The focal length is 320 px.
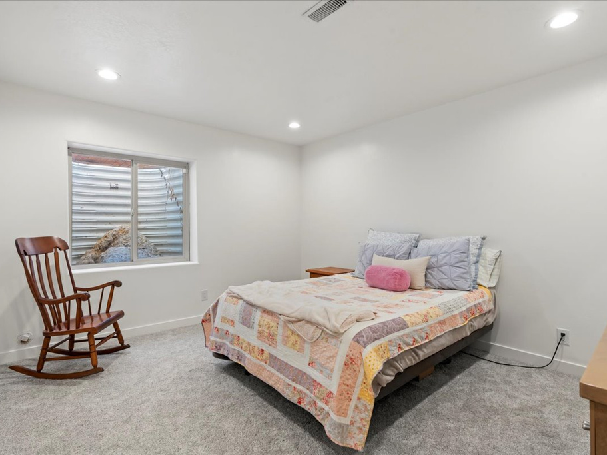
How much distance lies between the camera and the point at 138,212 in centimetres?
379

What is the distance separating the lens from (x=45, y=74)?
269 centimetres

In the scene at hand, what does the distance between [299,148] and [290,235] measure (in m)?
1.38

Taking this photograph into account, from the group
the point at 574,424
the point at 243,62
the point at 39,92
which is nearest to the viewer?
the point at 574,424

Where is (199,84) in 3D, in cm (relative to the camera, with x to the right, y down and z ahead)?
(-93, -128, 287)

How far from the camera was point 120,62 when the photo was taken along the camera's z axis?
8.16 ft

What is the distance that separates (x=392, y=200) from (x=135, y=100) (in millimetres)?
2956

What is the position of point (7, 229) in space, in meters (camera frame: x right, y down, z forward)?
(-2.57, 0.02, 2.81)

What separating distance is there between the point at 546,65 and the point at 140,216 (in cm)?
424

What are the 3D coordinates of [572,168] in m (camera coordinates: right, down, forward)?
(2.15, -0.47, 2.51)

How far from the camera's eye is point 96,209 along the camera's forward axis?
11.6 ft

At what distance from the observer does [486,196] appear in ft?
9.85

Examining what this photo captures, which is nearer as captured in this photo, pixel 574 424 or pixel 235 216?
pixel 574 424

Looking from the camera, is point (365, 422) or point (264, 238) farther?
point (264, 238)

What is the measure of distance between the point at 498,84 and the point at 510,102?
196 millimetres

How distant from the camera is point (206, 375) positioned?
2.51 m

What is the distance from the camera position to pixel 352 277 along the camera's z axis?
11.5 ft

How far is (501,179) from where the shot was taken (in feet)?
9.53

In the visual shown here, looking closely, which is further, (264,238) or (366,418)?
(264,238)

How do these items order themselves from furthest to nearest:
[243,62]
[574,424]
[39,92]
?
[39,92], [243,62], [574,424]

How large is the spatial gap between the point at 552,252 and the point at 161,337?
377cm

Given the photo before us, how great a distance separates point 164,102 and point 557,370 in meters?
4.31

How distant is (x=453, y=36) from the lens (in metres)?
2.13
